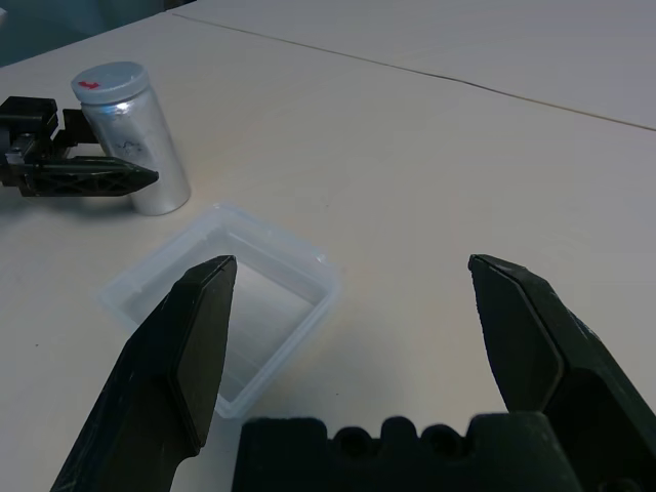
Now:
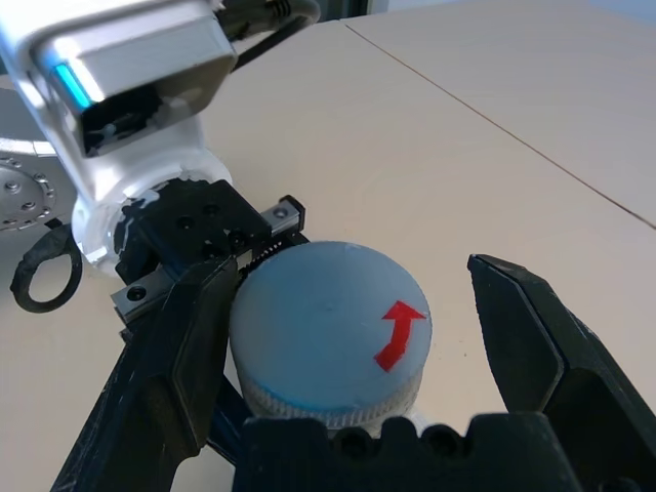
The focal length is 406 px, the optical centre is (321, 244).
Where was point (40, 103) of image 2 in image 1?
out of view
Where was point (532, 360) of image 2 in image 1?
on the gripper
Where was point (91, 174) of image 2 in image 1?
out of view
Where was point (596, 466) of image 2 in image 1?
on the gripper
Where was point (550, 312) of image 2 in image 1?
on the gripper
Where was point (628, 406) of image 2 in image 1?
on the gripper
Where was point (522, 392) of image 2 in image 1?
on the gripper
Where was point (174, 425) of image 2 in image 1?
on the gripper
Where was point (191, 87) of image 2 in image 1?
out of view
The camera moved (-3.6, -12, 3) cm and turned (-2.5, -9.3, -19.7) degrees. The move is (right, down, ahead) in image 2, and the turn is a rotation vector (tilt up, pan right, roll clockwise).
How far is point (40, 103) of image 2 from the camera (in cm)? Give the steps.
Same point in image 1: out of view, so can't triangulate
Estimated depth: about 8.8 cm
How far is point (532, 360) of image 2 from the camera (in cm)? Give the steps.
Same point in image 1: it moves with the camera, so can't triangulate
Estimated depth: about 8.4 cm
